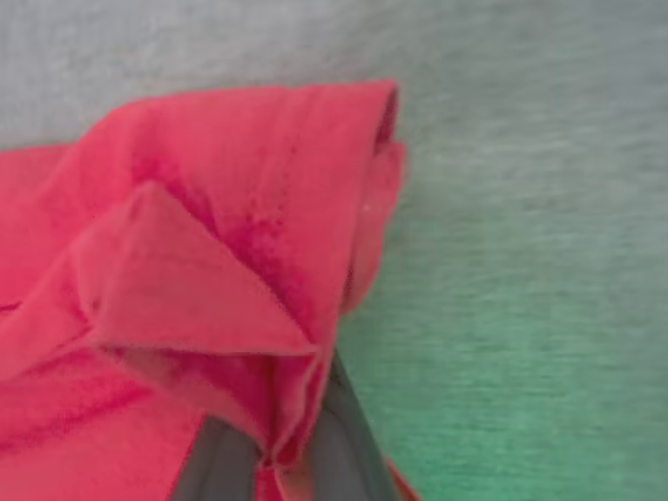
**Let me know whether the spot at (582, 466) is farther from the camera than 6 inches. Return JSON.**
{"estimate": false}

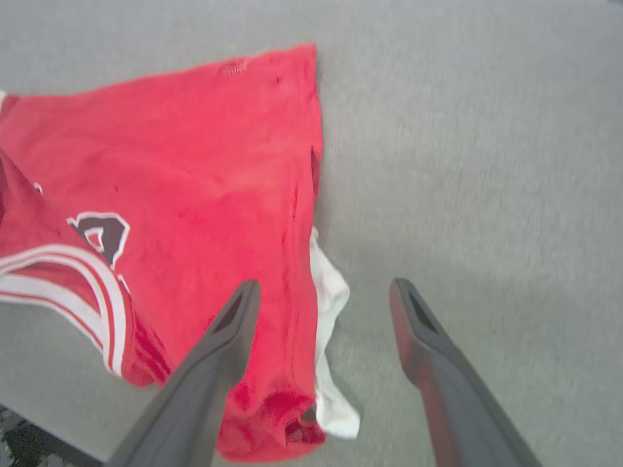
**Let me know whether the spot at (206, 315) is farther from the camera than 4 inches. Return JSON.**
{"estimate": true}

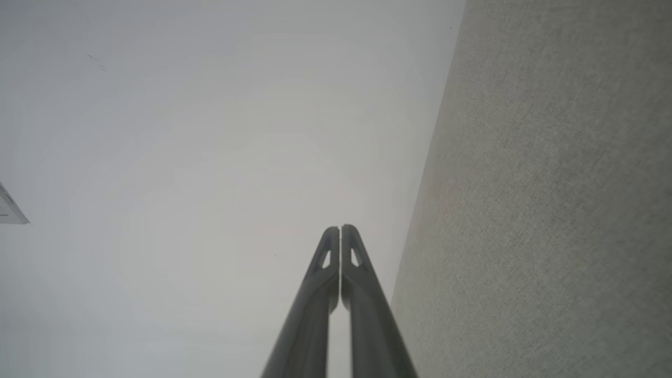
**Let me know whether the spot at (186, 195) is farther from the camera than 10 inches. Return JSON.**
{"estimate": true}

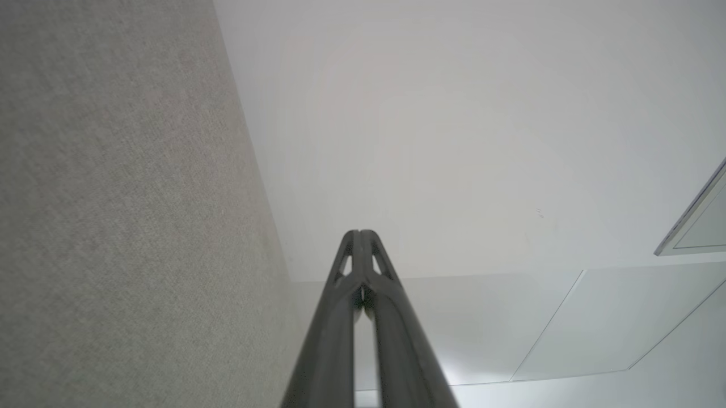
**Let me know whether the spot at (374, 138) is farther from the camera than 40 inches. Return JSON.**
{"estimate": false}

